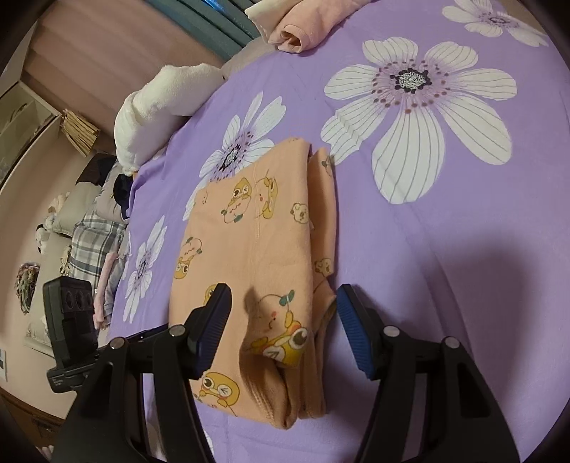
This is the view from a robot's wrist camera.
What's the depth to pixel (340,204)? Round it. Reply in plain English. The range from the camera to pixel (340,204) is 15 cm.
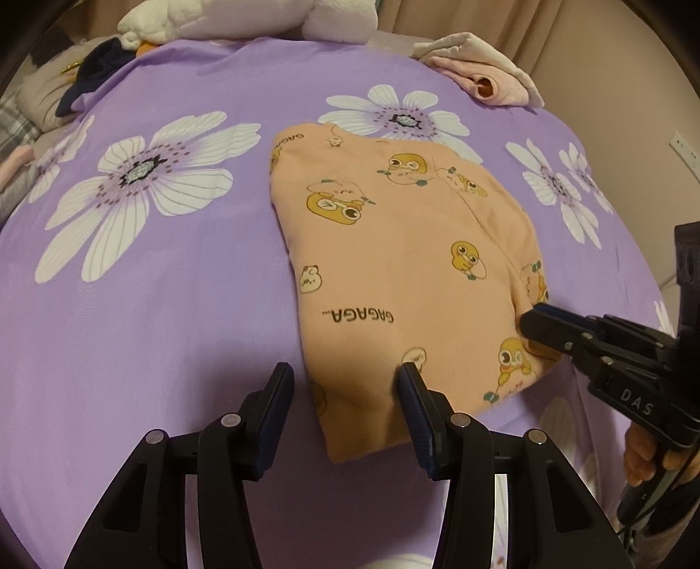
What's the depth to pixel (346,498)? Round it. Reply in plain English. The range from the camera to pixel (346,498) is 10 cm.
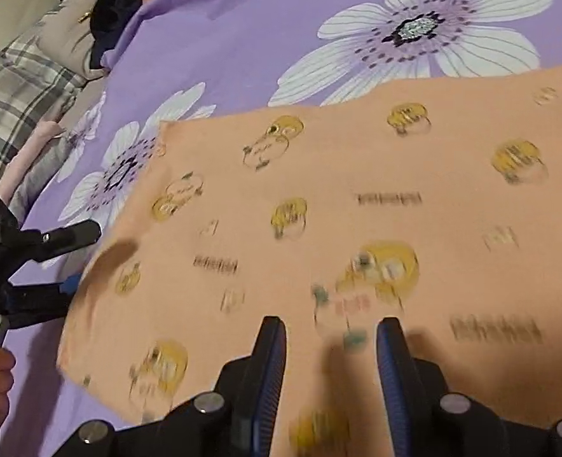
What's the depth to pixel (170,338)? Round it. Reply in plain English. The range from the camera to pixel (170,338) is 21 cm.
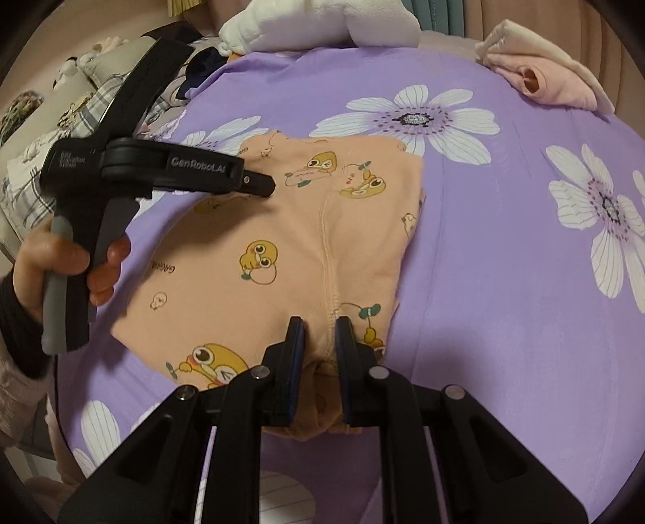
What's the depth to pixel (315,304)? Round it. Reply in plain English. The range from the camera to pixel (315,304) is 12 cm.
